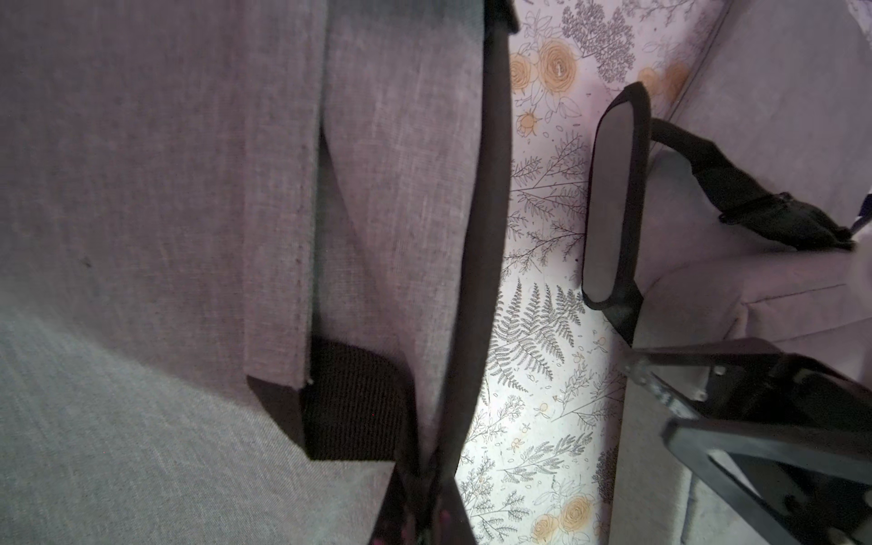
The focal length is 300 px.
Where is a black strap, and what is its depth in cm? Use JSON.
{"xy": [785, 220], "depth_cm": 26.3}
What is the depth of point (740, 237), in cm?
29.1
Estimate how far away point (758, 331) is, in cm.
22.5
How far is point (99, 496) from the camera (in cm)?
11.2
